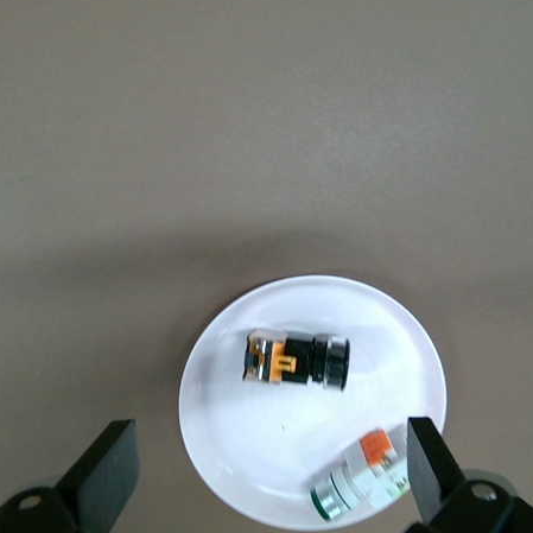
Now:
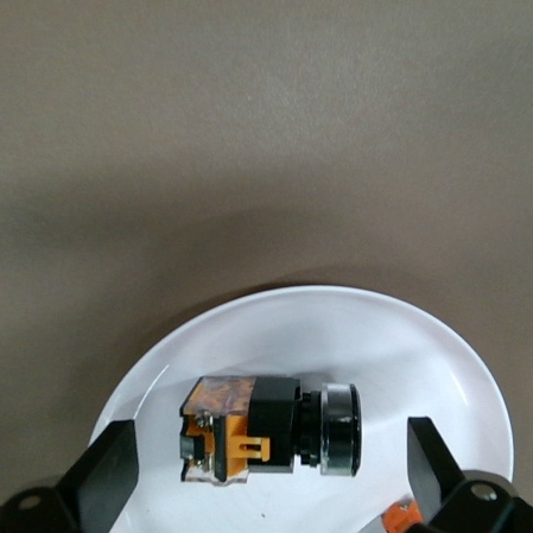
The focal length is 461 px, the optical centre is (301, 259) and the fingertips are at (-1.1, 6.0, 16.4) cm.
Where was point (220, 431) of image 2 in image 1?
[268, 351]
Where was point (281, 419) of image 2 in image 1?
[302, 351]
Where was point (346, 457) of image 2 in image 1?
[338, 378]
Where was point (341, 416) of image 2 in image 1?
[338, 354]
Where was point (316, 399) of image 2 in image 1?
[324, 344]
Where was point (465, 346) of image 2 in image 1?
[421, 328]
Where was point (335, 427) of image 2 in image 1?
[334, 360]
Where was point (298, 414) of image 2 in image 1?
[313, 350]
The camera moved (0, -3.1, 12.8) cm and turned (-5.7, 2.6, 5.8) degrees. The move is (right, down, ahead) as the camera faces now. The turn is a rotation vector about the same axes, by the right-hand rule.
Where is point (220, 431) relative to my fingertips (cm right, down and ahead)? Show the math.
Match in image 1: (268, 351)
Lens distortion: small
With the camera's turn undone = (268, 351) rotated by (5.7, -2.6, -5.8) degrees = (255, 308)
Parallax in y = 308 - 431 = -123 px
Pixels from centre = 308 - 259 = 49 px
Depth = (focal length * move down - pixels from centre * move ahead) / parallax = (461 * (-3.1) - 49 * 12.8) / (-123) = (-1429.1 - 627.2) / (-123) = -2056.3 / (-123) = 16.7 cm
Right of the camera = (x - centre x) * depth / focal length = (220 - 301) * 16.7 / 461 = -2.9 cm
Down from the camera = (y - centre y) * depth / focal length = (431 - 259) * 16.7 / 461 = 6.2 cm
Offset = (right, down, depth) - fingertips = (-2.9, 6.2, 16.7) - (-1.1, 6.0, 16.4) = (-1.8, 0.2, 0.3) cm
Between the fingers? yes
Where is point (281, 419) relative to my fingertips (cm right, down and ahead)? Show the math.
Match in image 1: (302, 351)
Lens distortion: small
With the camera's turn undone = (302, 351) rotated by (5.7, -2.6, -5.8) degrees = (288, 305)
Parallax in y = 305 - 419 = -114 px
Pixels from centre = 305 - 259 = 46 px
Depth = (focal length * move down - pixels from centre * move ahead) / parallax = (461 * (-3.1) - 46 * 12.8) / (-114) = (-1429.1 - 588.8) / (-114) = -2017.9 / (-114) = 17.7 cm
Right of the camera = (x - centre x) * depth / focal length = (281 - 301) * 17.7 / 461 = -0.8 cm
Down from the camera = (y - centre y) * depth / focal length = (419 - 259) * 17.7 / 461 = 6.1 cm
Offset = (right, down, depth) - fingertips = (-0.8, 6.1, 17.7) - (-1.1, 6.0, 16.4) = (0.3, 0.1, 1.3) cm
Between the fingers? maybe
